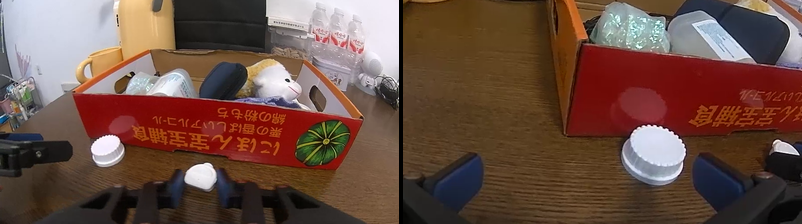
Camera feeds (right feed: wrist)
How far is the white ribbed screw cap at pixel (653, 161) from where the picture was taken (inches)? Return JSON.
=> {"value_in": 7}
